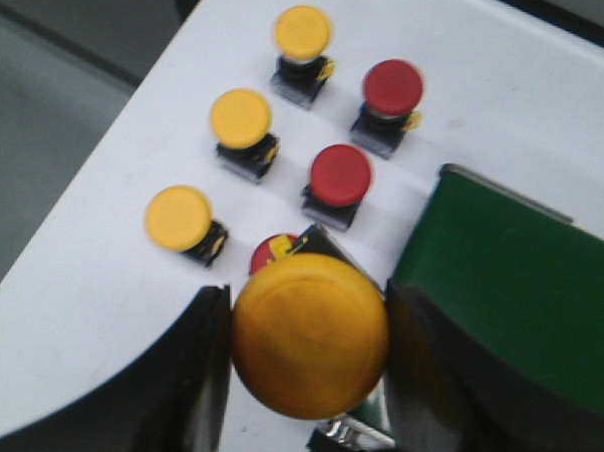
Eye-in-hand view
From the look of it, the spot at pixel column 536, row 333 is 0.275 m from the camera.
Comparing the spot at pixel column 35, row 418 and the spot at pixel column 441, row 24, the smaller distance from the camera belongs to the spot at pixel column 35, row 418.
The scene depth at the spot at pixel column 19, row 341 is 0.340 m.
The distance between the lens and the spot at pixel column 5, row 229 is 1.167 m.
